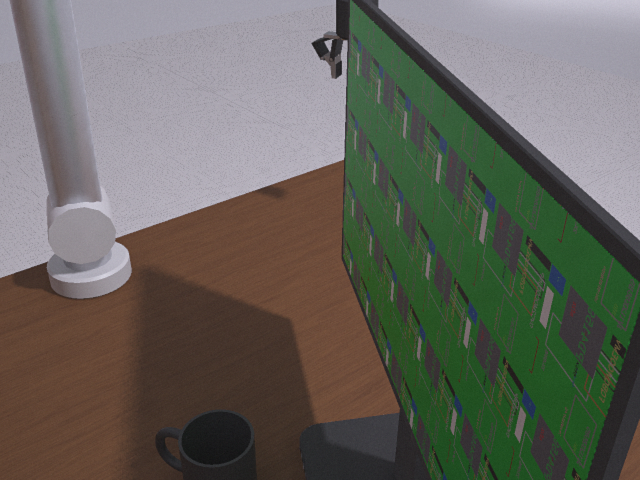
Euclidean the point at (361,476)–the mug at (212,447) (cm): 15.7
the mug at (212,447) range from camera (cm): 70.8
farther one between the point at (318,86) and the point at (60,290): point at (318,86)
the point at (567,341) camera distance (cm): 31.3
sensor-to-point at (20,265) distance (cm): 259.0
measured distance the point at (20,265) to the point at (567,341) (cm): 259.9
distance camera to the point at (170,68) (cm): 468.5
the point at (361,476) depth value (cm): 70.5
